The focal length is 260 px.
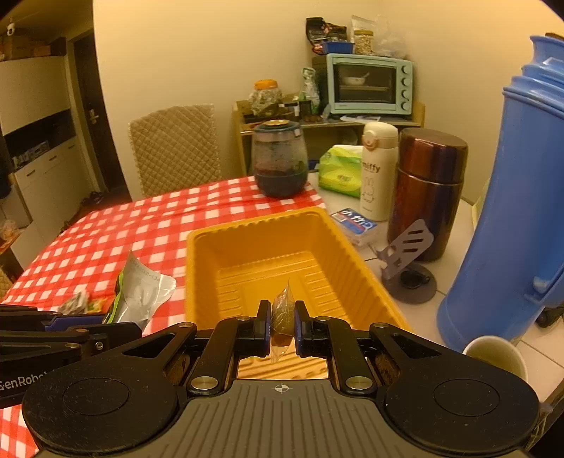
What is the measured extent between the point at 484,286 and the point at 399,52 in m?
1.30

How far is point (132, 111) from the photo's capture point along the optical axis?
114.9 cm

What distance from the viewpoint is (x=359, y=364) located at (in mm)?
64

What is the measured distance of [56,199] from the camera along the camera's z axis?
189.6cm

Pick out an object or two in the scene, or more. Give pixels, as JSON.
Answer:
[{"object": "seemingly clear sachet", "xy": [283, 314]}]

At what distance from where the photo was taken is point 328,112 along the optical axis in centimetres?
109.4

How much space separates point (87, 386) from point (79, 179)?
3.31 m

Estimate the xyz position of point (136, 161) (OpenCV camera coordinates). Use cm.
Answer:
(-70.0, -39.9, 109.3)

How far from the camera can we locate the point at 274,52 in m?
1.12

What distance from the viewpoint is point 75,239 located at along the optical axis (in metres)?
0.54

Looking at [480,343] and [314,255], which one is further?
[314,255]

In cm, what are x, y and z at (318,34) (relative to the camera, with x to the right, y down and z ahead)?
(19.5, -110.6, 106.0)

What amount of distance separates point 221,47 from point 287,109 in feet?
1.78

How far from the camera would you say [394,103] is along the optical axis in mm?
1079

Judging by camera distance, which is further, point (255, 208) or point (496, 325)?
point (255, 208)

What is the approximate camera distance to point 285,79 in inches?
47.44

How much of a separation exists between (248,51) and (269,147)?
0.99 metres

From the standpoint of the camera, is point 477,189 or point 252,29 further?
point 252,29
